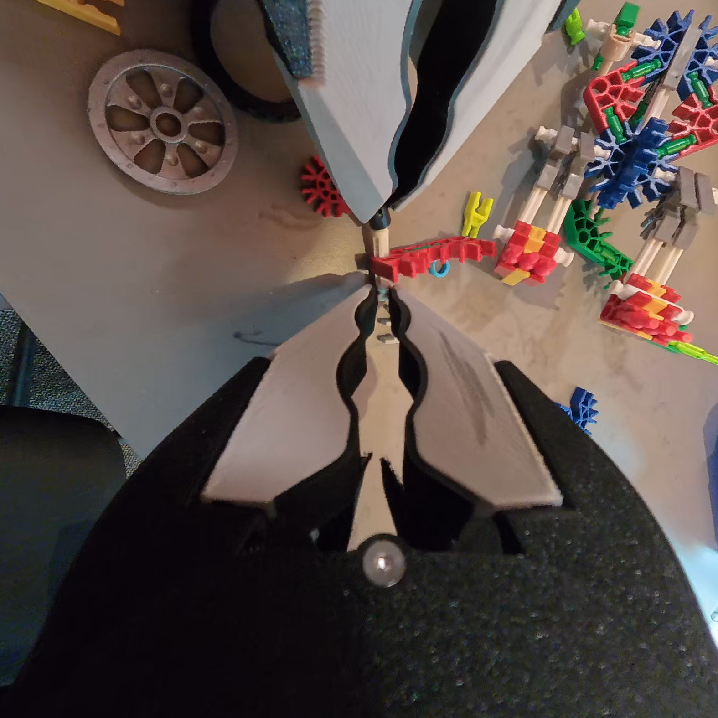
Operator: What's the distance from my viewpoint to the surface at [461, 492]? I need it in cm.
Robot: approx. 6.7 centimeters
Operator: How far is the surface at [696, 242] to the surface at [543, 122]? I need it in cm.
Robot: approx. 15.5 centimeters
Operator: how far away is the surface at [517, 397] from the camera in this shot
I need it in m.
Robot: approx. 0.083 meters
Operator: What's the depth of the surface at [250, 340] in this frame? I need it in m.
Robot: approx. 0.142 meters
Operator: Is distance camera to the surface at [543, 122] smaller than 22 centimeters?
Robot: yes
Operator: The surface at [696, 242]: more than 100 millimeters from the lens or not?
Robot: yes
